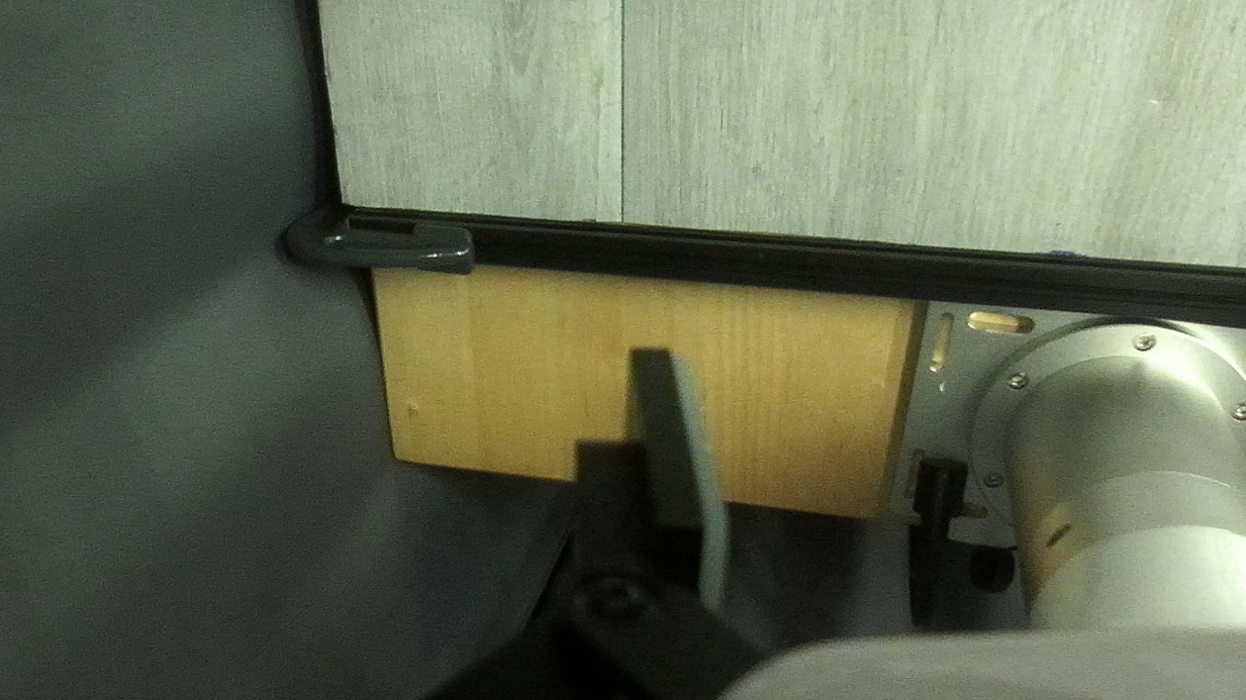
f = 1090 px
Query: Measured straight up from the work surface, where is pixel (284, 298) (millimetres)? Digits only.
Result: 59
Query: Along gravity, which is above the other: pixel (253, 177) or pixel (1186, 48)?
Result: pixel (253, 177)
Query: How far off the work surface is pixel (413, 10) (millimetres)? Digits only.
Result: 0
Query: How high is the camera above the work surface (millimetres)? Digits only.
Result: 507
